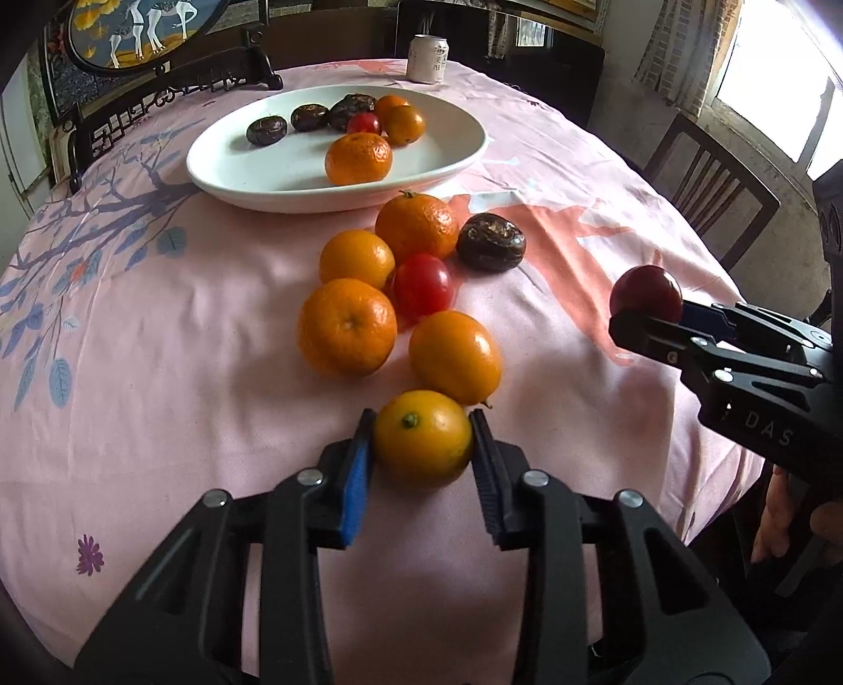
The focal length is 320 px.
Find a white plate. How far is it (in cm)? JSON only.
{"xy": [282, 177], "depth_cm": 21.0}
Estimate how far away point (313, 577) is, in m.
0.049
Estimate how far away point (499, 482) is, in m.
0.078
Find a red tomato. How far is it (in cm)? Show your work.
Location: (422, 289)
Endpoints: (393, 295), (449, 275)
Span in pixels = √((449 - 393)² + (295 - 275)²) = 59 px
True span ≈ 2.7 cm
Distance from the camera = focal length · true span / span in pixels = 320 · 2.7 / 59 = 14.6 cm
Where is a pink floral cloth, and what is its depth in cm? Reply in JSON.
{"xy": [156, 381], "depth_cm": 12.1}
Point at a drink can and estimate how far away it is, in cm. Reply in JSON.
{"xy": [425, 72], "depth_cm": 40.2}
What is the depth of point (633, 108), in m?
0.975
